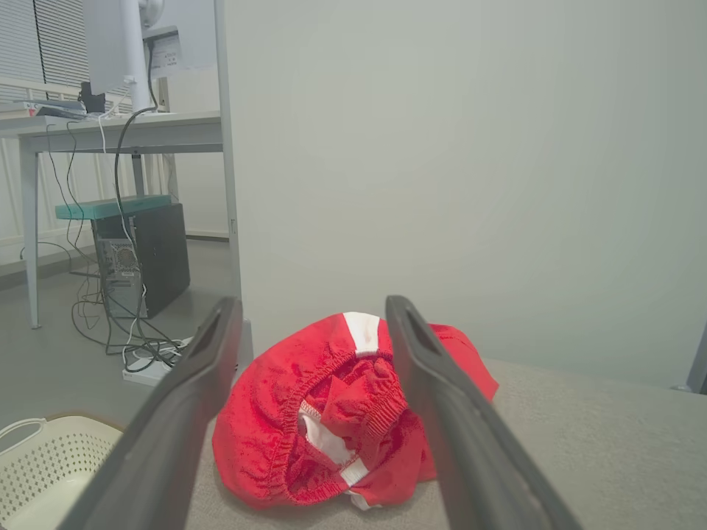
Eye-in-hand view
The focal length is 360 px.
Say the depth of the point at (304,358).
a: 41.3 inches
b: 12.8 inches
c: 23.0 inches
-> b
Estimate how far from the lens the point at (69,32) is.
a: 41.8 inches
b: 81.2 inches
-> b
From where this photo was taken, how far away is the point at (595,316)?
a: 56.1 inches
b: 27.6 inches
c: 6.7 inches
d: 13.6 inches
-> b
Please determine whether the point at (454,27) is closer to the camera than the point at (50,297).
a: No
b: Yes
-> b
distance from camera to the point at (588,451)?
a: 12.7 inches
b: 24.5 inches
-> a
What distance separates the point at (290,221) from the camera?
a: 16.2 inches
b: 32.5 inches
-> b
